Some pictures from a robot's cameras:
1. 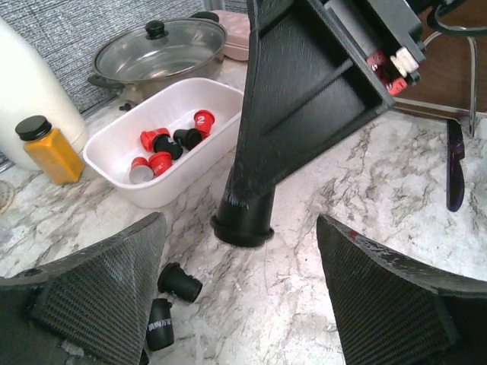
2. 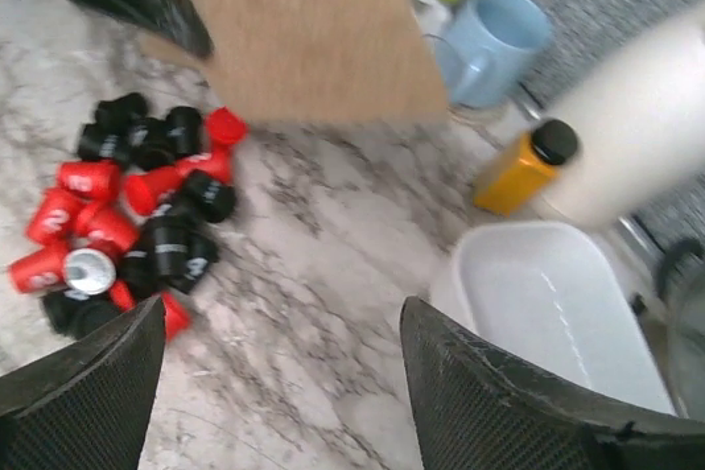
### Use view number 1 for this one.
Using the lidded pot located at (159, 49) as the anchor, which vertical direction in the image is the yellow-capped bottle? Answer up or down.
down

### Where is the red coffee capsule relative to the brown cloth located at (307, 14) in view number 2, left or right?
left

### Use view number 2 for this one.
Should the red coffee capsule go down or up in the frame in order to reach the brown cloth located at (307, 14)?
up

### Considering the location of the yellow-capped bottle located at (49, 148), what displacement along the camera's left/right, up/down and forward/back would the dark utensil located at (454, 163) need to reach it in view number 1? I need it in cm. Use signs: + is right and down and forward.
(-57.2, -2.1, 0.4)

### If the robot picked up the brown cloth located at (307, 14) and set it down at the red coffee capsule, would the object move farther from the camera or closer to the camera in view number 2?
farther

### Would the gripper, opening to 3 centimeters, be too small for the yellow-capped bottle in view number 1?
yes

